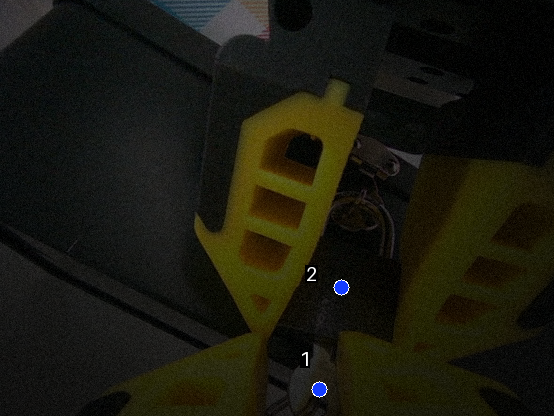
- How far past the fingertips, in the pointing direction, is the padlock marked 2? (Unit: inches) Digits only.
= 0.4
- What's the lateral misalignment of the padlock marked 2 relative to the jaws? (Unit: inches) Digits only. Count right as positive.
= 0.4
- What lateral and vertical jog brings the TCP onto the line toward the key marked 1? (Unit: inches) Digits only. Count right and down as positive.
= [0.2, 0.4]
